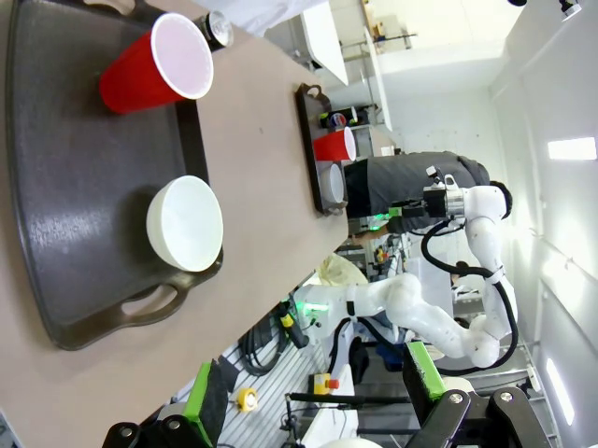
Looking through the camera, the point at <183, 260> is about 37.2 cm away.
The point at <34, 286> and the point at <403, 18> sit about 479.7 cm from each other.
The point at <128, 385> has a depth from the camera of 34.0 cm.
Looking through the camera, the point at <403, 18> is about 369.0 cm away.
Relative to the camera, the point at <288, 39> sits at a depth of 117.0 cm.
